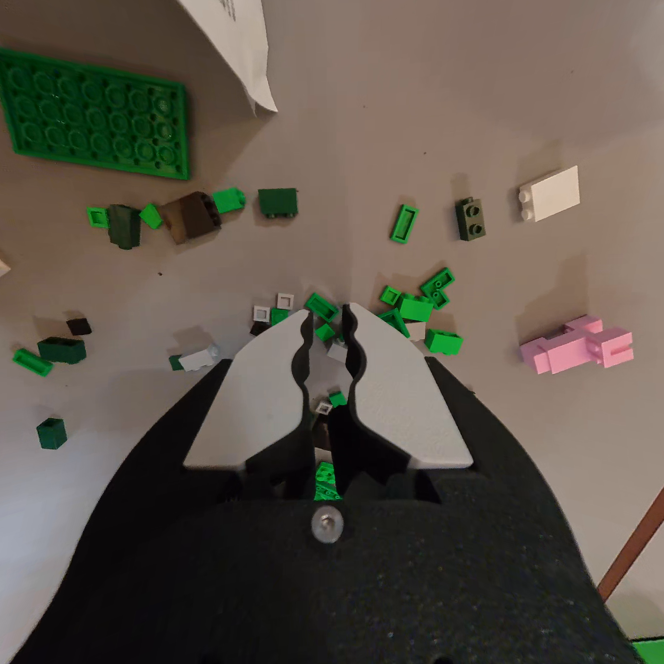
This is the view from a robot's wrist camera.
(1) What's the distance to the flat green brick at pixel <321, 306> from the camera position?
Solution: 144 millimetres
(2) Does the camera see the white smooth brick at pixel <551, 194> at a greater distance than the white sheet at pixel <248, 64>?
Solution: yes
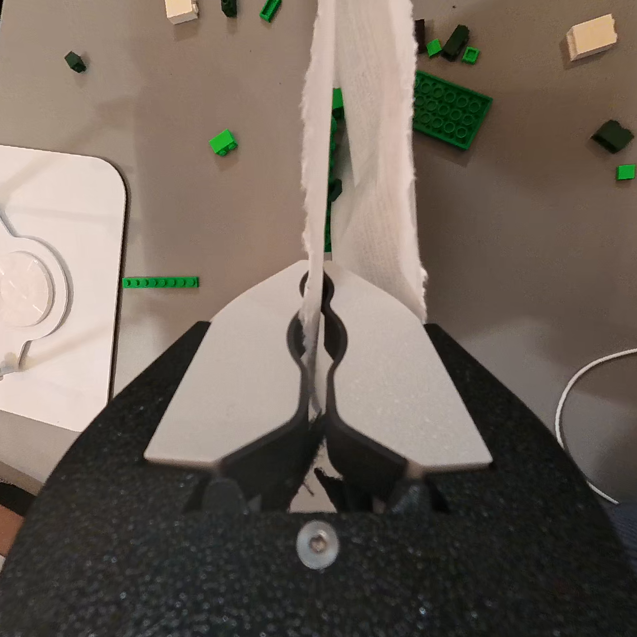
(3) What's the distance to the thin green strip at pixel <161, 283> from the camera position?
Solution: 277 millimetres
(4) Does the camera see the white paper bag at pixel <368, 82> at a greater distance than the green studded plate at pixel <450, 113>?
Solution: no
